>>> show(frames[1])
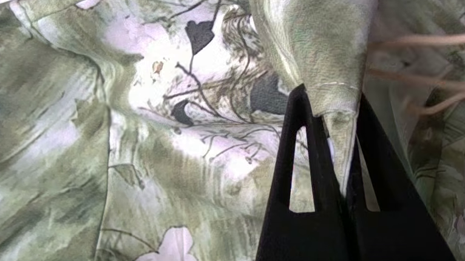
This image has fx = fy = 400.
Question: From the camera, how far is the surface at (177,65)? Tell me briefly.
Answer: Estimated at 302 millimetres.

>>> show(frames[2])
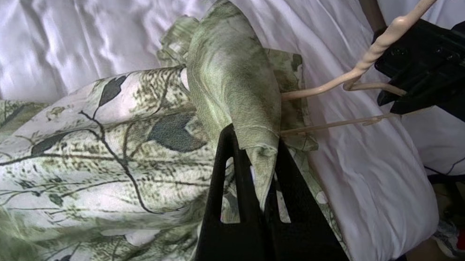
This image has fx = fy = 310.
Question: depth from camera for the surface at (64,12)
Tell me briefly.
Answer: Looks like 393 millimetres.

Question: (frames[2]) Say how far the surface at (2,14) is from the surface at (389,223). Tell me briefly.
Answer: Estimated: 668 millimetres.

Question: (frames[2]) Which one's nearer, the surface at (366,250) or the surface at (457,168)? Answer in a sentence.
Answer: The surface at (366,250) is in front.

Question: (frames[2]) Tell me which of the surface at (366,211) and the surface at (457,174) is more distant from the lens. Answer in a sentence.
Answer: The surface at (457,174) is deeper.

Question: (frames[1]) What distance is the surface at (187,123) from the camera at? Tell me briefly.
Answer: About 298 millimetres.

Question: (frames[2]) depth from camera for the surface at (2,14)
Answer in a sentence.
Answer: I'd estimate 364 millimetres.

